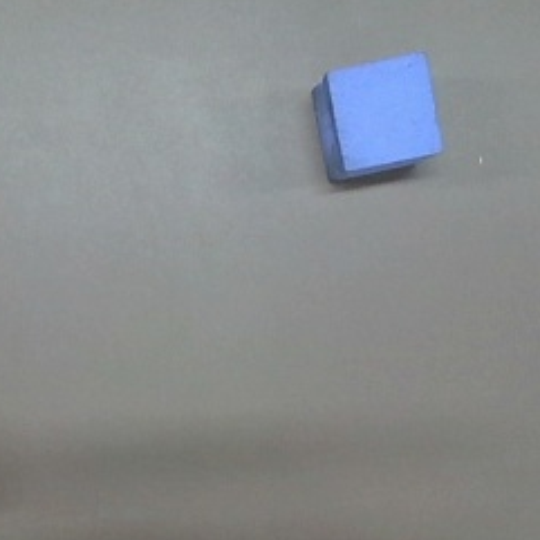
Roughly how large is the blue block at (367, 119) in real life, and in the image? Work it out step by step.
True size ≈ 7.1 cm
Opposite edges: (318, 129), (436, 105)
Apparent size = sqrt((436 - 318)^2 + (129 - 105)^2) = 120 px
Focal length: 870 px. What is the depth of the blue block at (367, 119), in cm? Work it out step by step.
Distance = focal length * true size / apparent size = 870 * 7.1 / 120 = 51.5 cm
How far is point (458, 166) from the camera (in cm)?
56.1
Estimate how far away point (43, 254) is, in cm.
56.7
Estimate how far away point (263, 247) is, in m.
0.567
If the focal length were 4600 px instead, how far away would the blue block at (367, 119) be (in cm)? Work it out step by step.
Distance = focal length * true size / apparent size = 4600 * 7.1 / 120 = 272.2 cm
